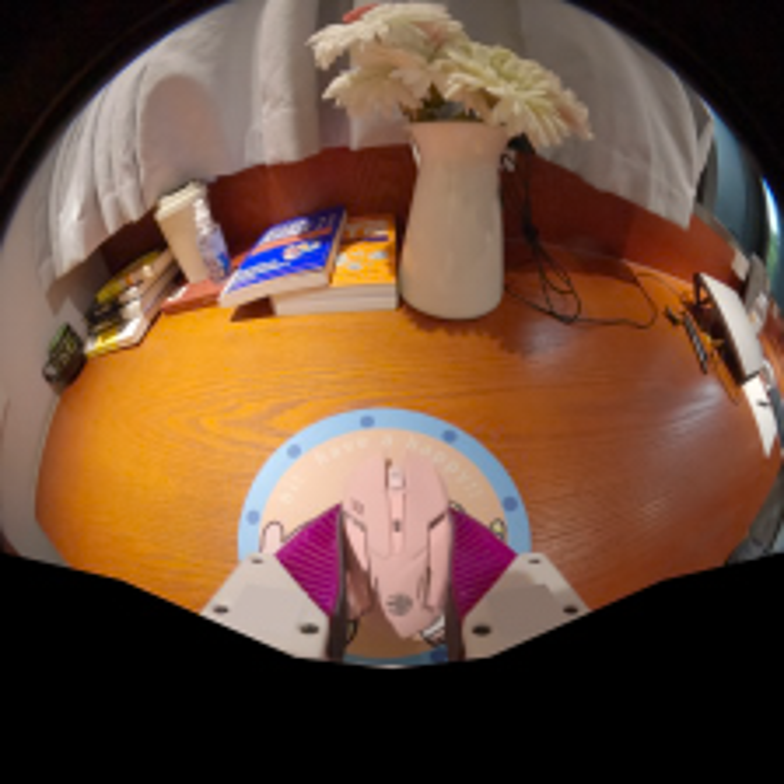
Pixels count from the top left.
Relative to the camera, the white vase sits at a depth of 10.8 inches.
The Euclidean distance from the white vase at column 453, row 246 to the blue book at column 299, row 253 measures 7.4 inches.
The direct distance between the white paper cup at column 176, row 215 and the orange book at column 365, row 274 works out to 11.6 inches.
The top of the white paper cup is 6.9 inches above the table.
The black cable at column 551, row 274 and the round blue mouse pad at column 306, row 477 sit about 16.8 inches from each other.
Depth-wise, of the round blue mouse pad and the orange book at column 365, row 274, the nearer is the round blue mouse pad.
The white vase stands 8.0 inches high.
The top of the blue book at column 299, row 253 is 2.4 inches above the table.
